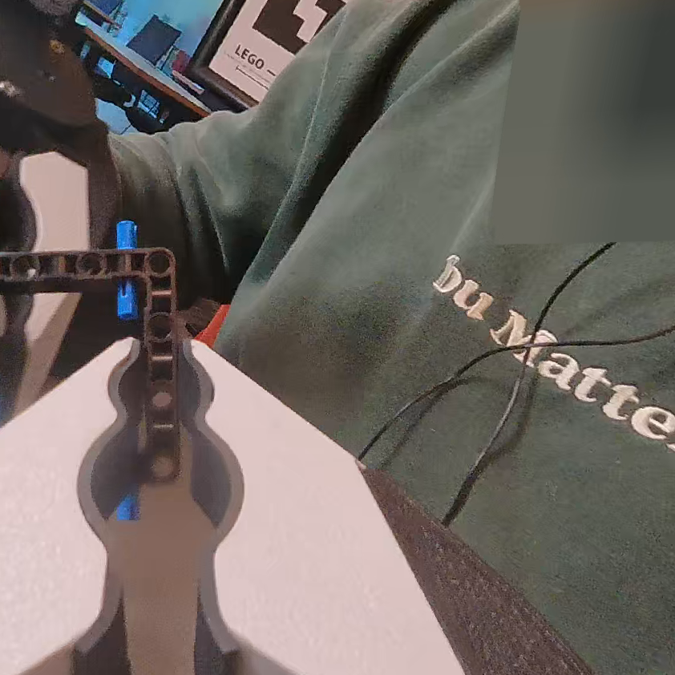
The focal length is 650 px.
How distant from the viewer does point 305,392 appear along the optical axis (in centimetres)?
31.7

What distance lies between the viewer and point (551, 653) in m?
0.075

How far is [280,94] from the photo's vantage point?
1.381 ft

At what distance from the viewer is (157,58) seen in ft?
14.672

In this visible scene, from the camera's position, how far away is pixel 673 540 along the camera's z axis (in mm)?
241

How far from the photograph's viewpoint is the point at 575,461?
259 mm

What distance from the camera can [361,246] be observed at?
1.109 feet

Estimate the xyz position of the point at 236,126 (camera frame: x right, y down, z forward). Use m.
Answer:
(-0.071, -0.134, 0.429)

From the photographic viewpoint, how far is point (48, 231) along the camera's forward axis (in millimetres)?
189

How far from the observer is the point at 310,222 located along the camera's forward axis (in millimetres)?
366
